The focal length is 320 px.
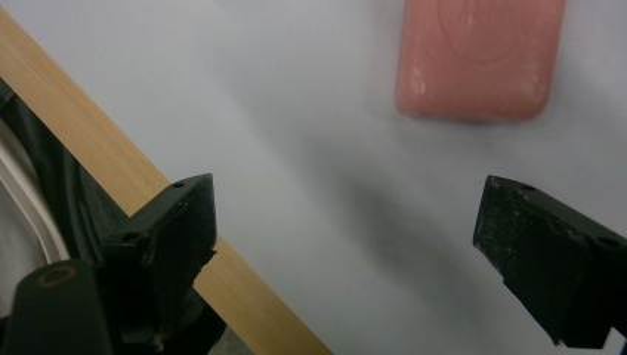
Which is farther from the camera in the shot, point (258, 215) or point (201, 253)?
point (258, 215)

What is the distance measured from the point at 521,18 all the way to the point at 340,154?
85 millimetres

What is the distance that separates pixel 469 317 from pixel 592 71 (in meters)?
0.120

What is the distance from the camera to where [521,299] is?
80 millimetres

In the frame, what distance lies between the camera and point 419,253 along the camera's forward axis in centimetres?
15.3

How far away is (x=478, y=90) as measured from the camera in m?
0.114

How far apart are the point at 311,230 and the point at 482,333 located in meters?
0.095

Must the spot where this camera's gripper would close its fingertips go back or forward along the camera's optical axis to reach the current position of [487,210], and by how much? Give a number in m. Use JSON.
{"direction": "back", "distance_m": 0.020}

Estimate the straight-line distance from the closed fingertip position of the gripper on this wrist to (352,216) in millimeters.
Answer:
47

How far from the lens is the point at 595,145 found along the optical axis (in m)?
0.135

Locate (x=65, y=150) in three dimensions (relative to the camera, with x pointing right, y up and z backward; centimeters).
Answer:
(-17.0, 1.9, -21.9)

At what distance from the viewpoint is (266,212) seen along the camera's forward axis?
16.4cm

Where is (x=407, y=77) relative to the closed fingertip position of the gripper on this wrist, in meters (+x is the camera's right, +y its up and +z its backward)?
(0.027, 0.044, -0.008)

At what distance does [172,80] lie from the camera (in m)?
0.166

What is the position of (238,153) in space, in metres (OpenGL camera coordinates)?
(-0.038, 0.012, -0.164)

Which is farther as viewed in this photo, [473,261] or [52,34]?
[52,34]

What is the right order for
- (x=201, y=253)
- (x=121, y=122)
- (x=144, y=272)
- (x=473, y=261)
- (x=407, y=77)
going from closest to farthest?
(x=144, y=272) → (x=201, y=253) → (x=407, y=77) → (x=473, y=261) → (x=121, y=122)

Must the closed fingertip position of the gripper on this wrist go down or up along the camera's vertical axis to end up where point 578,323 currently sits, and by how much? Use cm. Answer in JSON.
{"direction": "down", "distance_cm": 2.3}

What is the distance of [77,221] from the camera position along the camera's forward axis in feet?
0.766

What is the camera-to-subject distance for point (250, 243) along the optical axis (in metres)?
0.167

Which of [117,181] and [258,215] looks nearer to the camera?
[258,215]

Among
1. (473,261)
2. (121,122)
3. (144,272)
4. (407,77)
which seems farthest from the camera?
(121,122)

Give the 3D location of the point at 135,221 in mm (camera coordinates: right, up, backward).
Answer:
(-38, -9, -69)

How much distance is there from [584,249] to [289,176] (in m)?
0.118

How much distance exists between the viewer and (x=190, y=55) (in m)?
0.163

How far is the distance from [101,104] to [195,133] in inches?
2.28

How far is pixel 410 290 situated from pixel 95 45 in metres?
0.208
